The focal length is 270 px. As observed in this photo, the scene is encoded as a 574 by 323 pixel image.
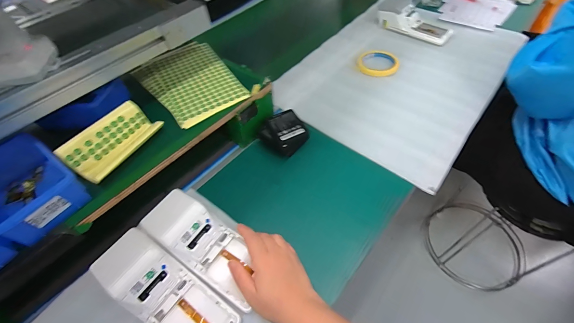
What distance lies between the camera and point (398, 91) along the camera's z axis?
2.112 feet

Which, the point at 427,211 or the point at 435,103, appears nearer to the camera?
the point at 435,103

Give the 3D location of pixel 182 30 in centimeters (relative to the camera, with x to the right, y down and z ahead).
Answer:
(-17.6, -22.1, 46.0)

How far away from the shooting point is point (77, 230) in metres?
0.356

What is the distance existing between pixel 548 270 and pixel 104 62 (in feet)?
4.712

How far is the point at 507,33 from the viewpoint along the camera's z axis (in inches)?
27.57

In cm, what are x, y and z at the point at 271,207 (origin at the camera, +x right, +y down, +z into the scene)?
(-3.1, 9.2, 54.5)

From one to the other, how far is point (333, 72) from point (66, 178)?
1.865ft

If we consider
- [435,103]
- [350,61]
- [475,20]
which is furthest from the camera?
[475,20]

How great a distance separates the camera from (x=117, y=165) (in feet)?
1.292

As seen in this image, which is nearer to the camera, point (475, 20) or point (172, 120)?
point (172, 120)

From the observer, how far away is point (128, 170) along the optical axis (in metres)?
0.400

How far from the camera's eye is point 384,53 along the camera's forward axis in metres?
0.673

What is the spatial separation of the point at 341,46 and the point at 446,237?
85.8 centimetres

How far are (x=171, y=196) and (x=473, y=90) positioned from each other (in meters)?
0.654

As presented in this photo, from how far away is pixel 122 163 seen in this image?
1.308ft

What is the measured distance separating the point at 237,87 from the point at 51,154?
294mm

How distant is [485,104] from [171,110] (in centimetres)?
62.5

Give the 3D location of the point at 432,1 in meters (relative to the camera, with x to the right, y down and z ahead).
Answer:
(0.455, -0.499, 0.852)

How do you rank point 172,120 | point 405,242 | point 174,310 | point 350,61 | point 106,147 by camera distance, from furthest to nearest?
point 405,242 → point 350,61 → point 172,120 → point 106,147 → point 174,310

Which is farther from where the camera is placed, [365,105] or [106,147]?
[365,105]

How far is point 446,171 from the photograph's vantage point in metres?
0.479

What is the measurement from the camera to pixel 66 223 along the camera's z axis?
1.166ft
